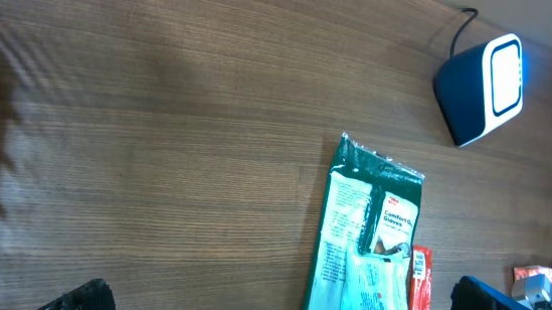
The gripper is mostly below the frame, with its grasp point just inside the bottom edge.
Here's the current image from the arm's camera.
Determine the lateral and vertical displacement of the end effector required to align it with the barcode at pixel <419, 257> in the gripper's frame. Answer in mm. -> 164 millimeters to the right / 183 millimeters down.
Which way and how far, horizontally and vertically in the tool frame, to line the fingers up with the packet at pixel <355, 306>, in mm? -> 69 millimeters to the right / 175 millimeters down.
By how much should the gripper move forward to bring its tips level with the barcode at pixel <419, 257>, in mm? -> 244 millimeters.
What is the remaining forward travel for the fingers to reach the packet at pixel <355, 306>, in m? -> 0.160 meters.
